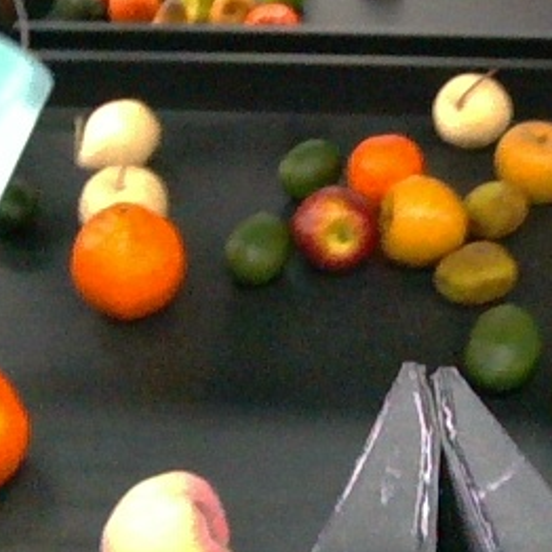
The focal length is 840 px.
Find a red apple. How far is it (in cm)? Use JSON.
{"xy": [333, 222], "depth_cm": 75.7}
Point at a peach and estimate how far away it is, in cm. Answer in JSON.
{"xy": [165, 538], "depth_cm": 48.0}
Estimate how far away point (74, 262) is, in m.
0.72
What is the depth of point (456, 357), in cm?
69.1
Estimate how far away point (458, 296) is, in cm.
73.7
